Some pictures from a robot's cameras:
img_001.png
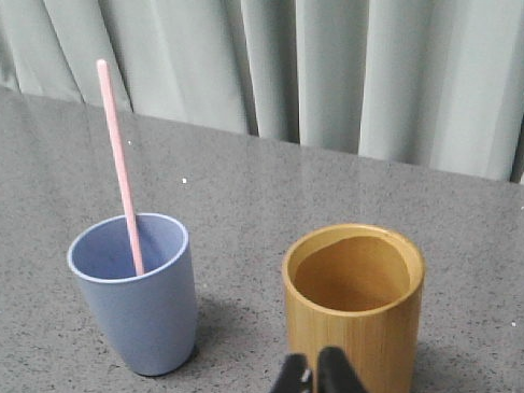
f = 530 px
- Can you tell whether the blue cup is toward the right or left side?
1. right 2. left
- 2.
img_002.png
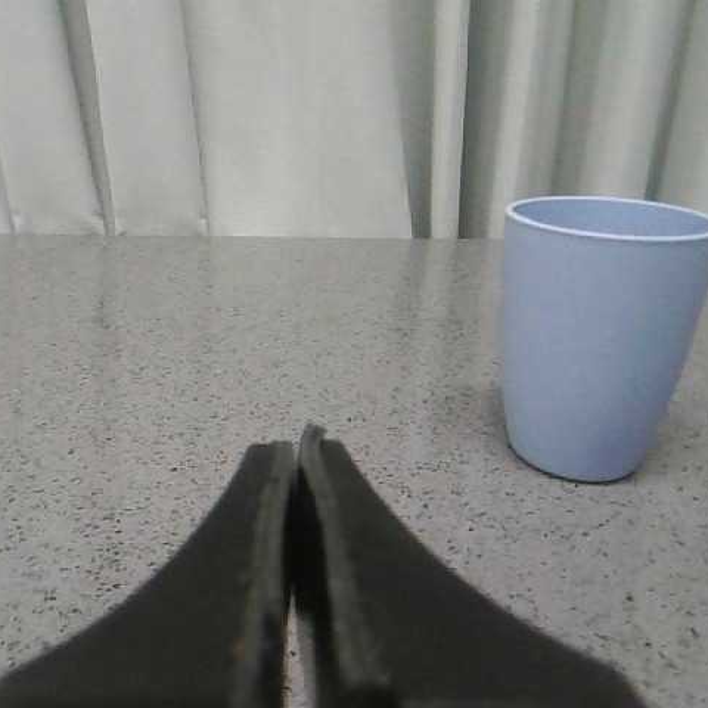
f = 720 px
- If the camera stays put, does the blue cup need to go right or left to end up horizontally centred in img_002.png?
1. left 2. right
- 1.
